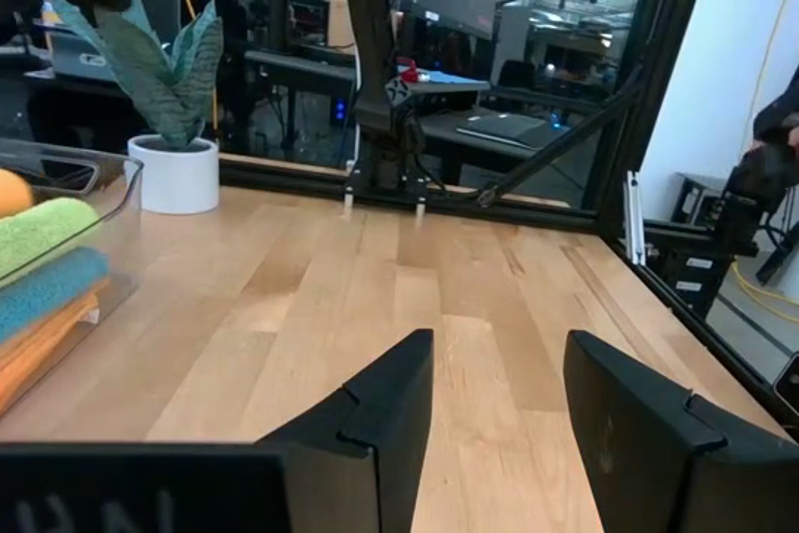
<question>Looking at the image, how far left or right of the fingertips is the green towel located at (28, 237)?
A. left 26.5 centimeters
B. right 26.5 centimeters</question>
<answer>A.</answer>
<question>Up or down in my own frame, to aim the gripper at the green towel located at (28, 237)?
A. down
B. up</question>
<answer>A.</answer>
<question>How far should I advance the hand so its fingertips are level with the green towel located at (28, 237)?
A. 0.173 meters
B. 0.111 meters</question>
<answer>A.</answer>
